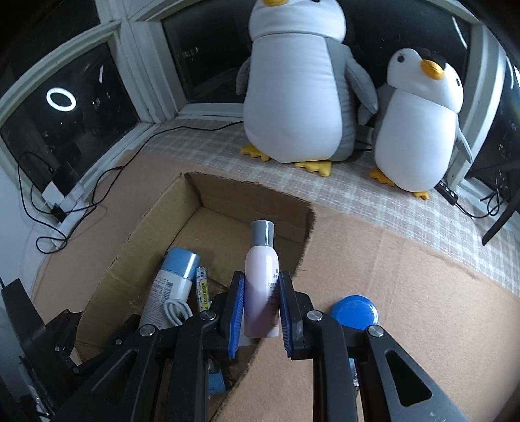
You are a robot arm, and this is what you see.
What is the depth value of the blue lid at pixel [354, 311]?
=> Estimated at 6.4 inches.
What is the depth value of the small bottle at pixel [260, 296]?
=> Estimated at 4.2 inches.
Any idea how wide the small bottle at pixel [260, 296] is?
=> 0.7 inches wide.
